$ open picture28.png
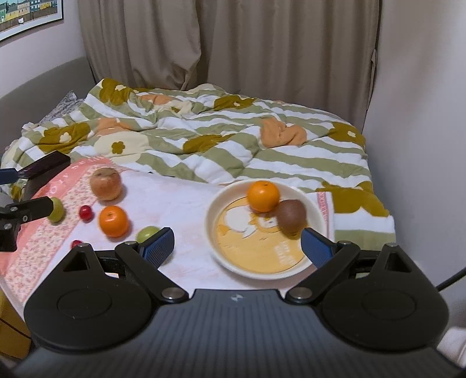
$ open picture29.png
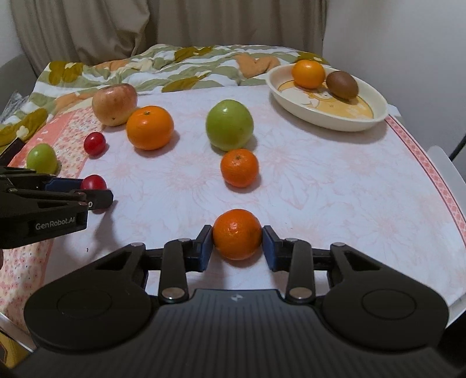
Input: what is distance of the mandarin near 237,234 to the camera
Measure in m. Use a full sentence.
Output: The mandarin near 237,234 lies at roughly 0.128 m from the camera.
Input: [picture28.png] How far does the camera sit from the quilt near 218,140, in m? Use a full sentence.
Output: Judging by eye, the quilt near 218,140 is 0.883 m from the camera.
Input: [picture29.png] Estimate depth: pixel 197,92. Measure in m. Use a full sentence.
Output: The distance between the camera and pixel 197,92 comes out to 0.338 m.
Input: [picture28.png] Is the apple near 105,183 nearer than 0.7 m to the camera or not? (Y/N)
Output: Y
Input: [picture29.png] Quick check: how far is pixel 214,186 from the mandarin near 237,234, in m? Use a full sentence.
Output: Taking depth into account, pixel 214,186 and the mandarin near 237,234 are 0.086 m apart.
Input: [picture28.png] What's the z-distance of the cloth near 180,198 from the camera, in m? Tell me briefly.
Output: The scene depth at the cloth near 180,198 is 0.414 m.
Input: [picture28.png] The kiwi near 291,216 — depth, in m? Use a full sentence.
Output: Measured from the camera, the kiwi near 291,216 is 0.336 m away.
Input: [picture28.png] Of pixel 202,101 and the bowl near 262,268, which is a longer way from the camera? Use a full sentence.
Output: Of pixel 202,101 and the bowl near 262,268, the more remote from the camera is pixel 202,101.
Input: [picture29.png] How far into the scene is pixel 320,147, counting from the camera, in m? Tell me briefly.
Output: The picture puts pixel 320,147 at a depth of 0.243 m.
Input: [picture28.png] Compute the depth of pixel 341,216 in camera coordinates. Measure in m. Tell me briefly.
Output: The range from the camera to pixel 341,216 is 0.497 m.
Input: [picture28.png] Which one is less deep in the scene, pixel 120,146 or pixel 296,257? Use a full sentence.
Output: When pixel 120,146 and pixel 296,257 are compared by distance to the camera, the closer is pixel 296,257.
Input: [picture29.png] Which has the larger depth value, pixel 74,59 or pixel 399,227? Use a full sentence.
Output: Comparing pixel 399,227 and pixel 74,59, the more distant object is pixel 74,59.
